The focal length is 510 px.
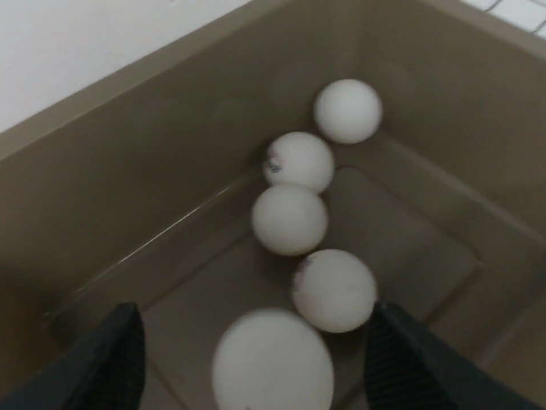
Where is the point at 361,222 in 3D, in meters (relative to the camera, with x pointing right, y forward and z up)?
(0.057, 0.334, -0.011)

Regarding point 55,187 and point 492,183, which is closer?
point 55,187

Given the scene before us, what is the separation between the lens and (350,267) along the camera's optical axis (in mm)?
266

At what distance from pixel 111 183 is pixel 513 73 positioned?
8.44 inches

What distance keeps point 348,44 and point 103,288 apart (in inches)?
8.50

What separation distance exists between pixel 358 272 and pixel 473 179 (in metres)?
0.12

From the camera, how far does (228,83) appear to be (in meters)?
0.28

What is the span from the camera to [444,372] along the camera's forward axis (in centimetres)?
8.8

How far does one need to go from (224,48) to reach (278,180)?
9.3 cm

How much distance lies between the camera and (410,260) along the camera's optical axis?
1.039 ft

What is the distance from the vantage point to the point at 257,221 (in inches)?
11.58

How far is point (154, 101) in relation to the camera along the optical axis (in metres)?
0.25

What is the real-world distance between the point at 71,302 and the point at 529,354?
0.23m

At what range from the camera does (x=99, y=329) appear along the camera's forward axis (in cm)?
9.5

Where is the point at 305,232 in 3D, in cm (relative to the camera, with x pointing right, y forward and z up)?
(1.8, 28.5, -1.5)

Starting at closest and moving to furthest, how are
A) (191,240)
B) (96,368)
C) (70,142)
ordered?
(96,368)
(70,142)
(191,240)

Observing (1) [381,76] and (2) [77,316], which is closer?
(2) [77,316]

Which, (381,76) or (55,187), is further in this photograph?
(381,76)

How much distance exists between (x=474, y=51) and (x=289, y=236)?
14.1cm

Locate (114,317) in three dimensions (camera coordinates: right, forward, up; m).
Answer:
(-0.033, 0.104, -0.023)

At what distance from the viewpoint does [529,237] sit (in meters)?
0.32

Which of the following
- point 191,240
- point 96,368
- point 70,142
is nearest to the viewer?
point 96,368

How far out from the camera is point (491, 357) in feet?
0.90
